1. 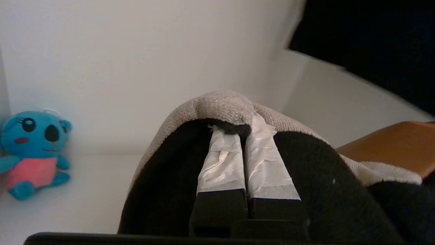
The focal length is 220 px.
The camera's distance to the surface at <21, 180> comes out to 42.0 cm.
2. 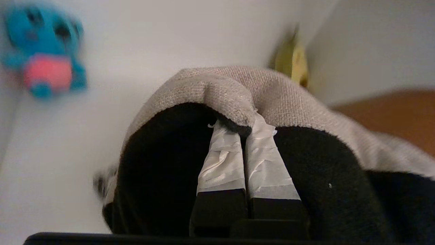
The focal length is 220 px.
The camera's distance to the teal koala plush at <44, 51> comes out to 40.2 cm.
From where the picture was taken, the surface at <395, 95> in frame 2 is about 49.1 cm away.
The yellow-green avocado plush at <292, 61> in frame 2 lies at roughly 64.1 cm from the camera.
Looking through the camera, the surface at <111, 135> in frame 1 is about 58.3 cm away.
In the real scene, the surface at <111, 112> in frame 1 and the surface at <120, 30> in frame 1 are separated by 20.1 cm, point to point.
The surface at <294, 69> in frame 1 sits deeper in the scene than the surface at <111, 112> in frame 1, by 10.3 cm.
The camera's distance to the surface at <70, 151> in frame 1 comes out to 56.1 cm.
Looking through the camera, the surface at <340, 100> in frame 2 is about 61.0 cm away.
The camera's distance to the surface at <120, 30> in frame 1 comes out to 45.4 cm.
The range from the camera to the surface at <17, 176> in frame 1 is 41.9 cm.
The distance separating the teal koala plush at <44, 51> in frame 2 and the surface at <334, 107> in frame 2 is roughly 67.9 cm.
